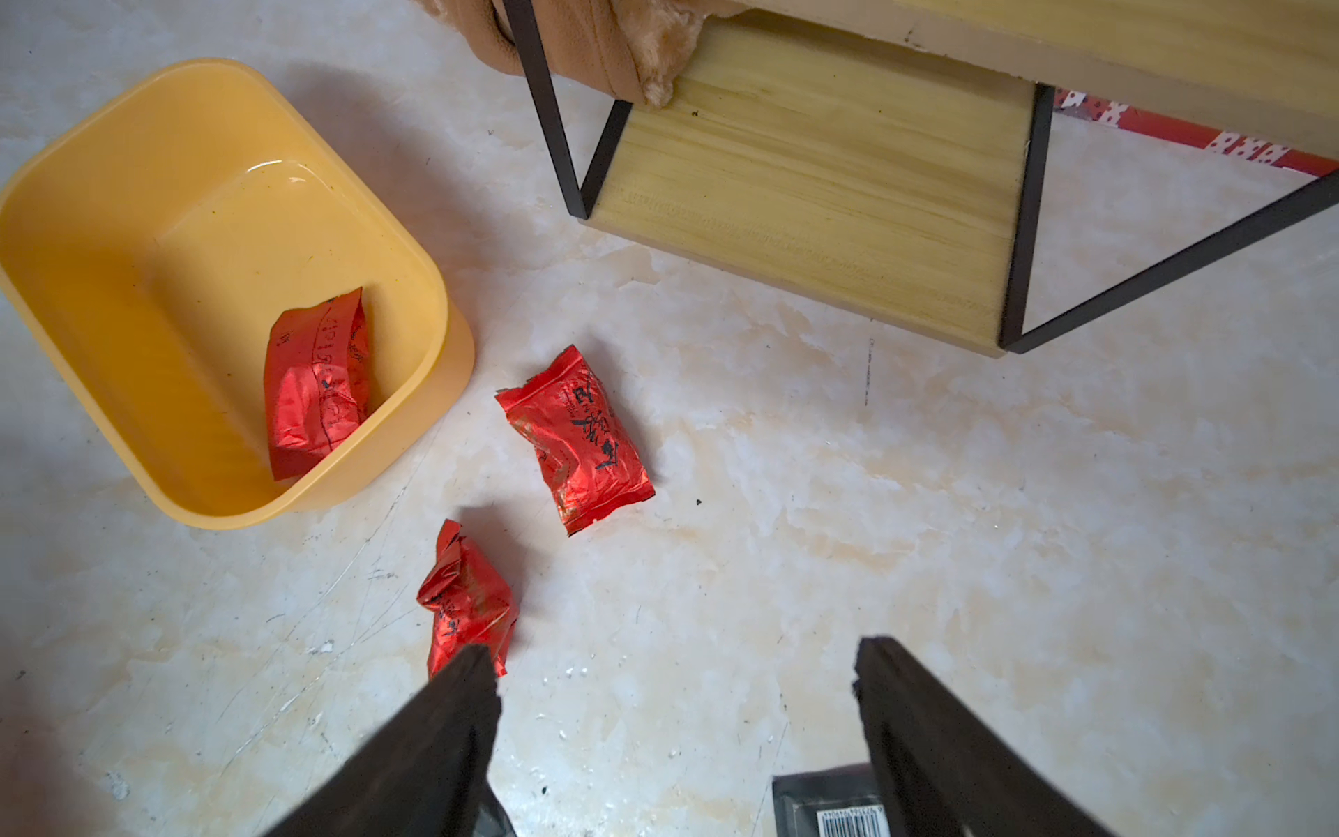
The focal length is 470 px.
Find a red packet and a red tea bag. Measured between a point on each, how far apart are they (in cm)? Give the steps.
Red packet: pixel (560, 413), depth ≈ 27.1 cm
Red tea bag: pixel (467, 594), depth ≈ 23.4 cm
Gap in the image plane ≈ 9.2 cm
Depth gap = 27.1 - 23.4 = 3.7 cm
Distance = √(gap in the image plane² + depth gap²) = √(9.2² + 3.7²) = 9.9 cm
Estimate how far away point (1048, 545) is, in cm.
28.4
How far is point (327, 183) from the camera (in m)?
0.331
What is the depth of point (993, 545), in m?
0.283
